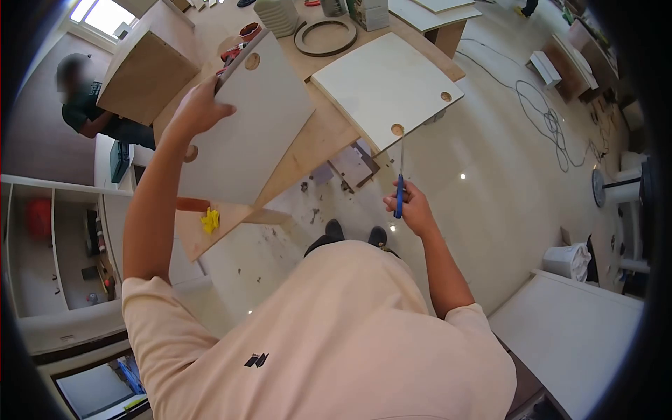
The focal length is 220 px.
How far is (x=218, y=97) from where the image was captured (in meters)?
1.007

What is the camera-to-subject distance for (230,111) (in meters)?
0.320

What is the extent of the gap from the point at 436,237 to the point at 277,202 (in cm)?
119.1

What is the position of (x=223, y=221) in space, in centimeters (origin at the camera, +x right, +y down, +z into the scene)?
(-35.0, 3.2, 66.4)

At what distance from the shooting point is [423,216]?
16.25 inches

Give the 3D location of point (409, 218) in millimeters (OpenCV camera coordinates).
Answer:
(171, 15, 430)

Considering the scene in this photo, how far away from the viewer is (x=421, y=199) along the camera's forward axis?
1.423ft

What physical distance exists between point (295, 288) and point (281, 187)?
1.278 feet

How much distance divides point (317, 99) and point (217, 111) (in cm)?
41.8

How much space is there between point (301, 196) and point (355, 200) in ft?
1.189

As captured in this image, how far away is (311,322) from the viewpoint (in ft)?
0.791

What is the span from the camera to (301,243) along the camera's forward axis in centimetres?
143.6

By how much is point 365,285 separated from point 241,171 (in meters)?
0.815

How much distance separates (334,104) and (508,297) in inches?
75.30

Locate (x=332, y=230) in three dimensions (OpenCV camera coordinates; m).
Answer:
(0.023, 0.111, 1.329)

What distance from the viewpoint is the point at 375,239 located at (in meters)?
1.296

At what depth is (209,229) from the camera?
26.30 inches

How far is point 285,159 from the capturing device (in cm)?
62.7
